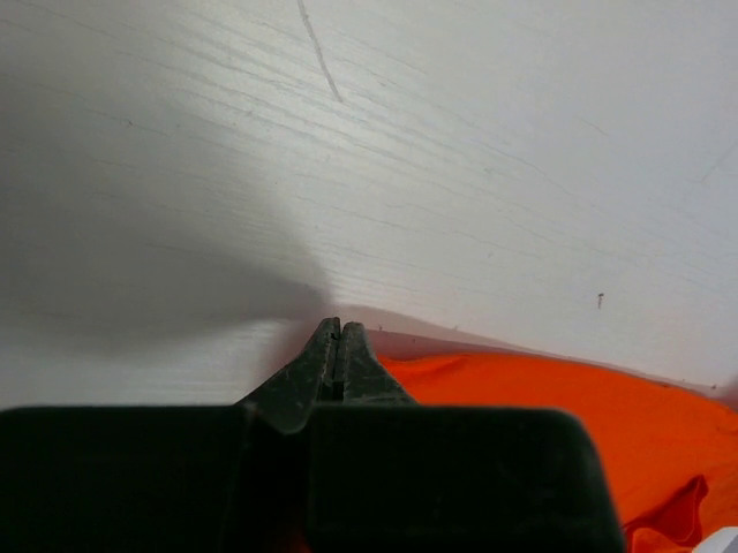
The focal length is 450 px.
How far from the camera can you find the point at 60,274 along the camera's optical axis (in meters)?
0.118

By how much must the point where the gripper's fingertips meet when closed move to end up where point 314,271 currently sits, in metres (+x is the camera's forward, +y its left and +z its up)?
(0.001, 0.010, 0.020)

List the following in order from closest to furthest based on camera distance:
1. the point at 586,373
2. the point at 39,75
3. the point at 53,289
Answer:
the point at 39,75 → the point at 53,289 → the point at 586,373

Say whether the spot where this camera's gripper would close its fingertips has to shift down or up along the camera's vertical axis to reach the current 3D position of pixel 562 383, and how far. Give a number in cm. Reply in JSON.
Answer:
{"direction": "down", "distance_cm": 3.8}

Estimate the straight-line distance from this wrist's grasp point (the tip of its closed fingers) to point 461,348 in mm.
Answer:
71

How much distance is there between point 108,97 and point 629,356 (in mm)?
285

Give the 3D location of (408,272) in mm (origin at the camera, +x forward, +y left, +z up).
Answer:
(167, -18, 3)

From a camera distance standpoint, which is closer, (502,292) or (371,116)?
(371,116)

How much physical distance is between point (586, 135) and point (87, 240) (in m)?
0.174

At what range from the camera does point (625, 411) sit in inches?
11.44

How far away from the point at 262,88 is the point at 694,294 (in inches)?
10.83

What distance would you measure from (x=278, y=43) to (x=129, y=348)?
0.317ft

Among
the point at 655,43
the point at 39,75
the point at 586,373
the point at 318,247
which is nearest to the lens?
the point at 39,75

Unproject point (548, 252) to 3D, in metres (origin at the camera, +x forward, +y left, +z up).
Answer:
(0.194, -0.081, 0.012)

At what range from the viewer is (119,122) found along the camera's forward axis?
0.108m

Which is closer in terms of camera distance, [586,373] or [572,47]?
[572,47]

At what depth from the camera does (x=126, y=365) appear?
5.40 inches

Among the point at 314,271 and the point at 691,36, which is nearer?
the point at 314,271

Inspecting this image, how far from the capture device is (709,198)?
22.7cm

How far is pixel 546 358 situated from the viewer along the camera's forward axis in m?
0.229

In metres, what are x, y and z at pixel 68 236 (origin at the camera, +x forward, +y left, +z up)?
(0.115, 0.075, 0.011)

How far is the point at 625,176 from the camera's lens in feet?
0.633

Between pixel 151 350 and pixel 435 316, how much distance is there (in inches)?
4.10

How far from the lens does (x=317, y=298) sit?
15.5cm

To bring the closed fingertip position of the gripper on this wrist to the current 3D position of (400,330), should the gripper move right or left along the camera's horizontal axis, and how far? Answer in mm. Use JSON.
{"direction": "right", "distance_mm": 21}

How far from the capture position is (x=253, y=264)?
0.140 m

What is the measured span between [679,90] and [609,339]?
128 mm
